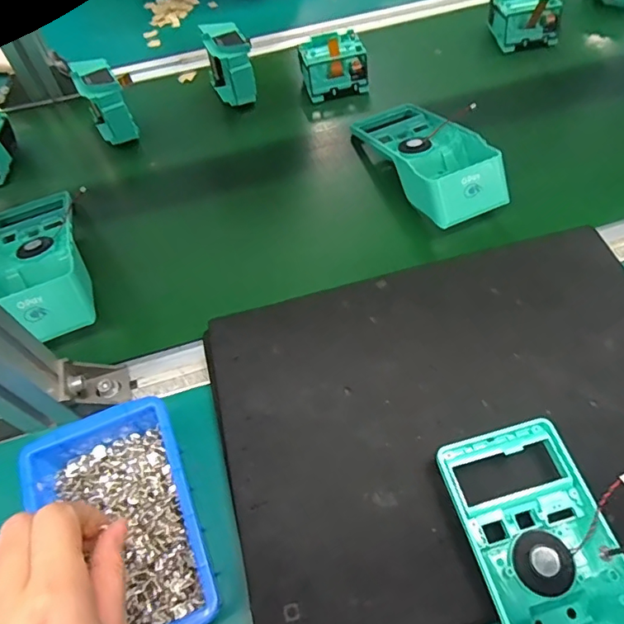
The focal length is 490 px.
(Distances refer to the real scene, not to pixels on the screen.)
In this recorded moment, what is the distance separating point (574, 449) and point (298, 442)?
0.18 metres

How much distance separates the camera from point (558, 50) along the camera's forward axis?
0.61 m

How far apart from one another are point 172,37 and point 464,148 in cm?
44.7

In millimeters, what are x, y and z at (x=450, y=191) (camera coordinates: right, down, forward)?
(125, -109, 446)

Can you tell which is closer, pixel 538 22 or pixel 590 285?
pixel 590 285

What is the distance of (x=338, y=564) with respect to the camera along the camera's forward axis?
1.007 ft

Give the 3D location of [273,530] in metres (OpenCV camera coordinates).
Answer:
(-0.025, 0.141, 0.318)

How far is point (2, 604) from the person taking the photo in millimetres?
219

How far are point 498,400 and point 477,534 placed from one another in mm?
98

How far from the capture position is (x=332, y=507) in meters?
0.32

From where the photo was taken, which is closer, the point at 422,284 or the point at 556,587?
the point at 556,587

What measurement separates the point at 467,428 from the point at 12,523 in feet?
0.92

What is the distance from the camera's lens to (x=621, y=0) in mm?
649

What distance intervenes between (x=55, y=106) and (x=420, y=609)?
2.241 feet

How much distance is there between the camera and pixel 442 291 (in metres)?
0.40

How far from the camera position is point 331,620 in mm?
293

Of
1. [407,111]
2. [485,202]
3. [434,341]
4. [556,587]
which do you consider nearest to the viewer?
[556,587]

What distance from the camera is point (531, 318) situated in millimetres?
388

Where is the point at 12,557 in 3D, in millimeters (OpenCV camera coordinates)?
(-144, 118, 237)

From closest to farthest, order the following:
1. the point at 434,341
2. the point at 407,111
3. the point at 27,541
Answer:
the point at 27,541 < the point at 434,341 < the point at 407,111

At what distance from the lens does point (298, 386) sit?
355mm

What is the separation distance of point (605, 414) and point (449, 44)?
0.51 m

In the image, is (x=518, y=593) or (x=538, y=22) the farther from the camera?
(x=538, y=22)
